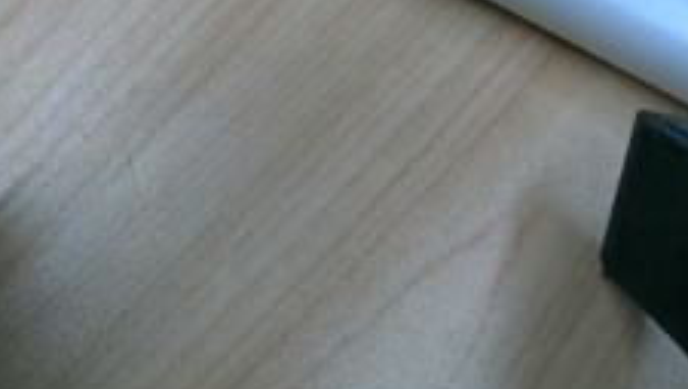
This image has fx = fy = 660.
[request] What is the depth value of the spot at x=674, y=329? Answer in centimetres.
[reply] Depth: 8.3 cm.
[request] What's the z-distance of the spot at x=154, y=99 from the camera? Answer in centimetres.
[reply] It's 9.9 cm away.
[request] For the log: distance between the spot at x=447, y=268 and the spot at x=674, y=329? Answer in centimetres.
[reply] Best guess: 2.8 cm.
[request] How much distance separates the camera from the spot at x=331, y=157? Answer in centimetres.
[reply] It's about 10.1 cm away.
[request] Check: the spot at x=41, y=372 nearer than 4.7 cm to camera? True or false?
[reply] false
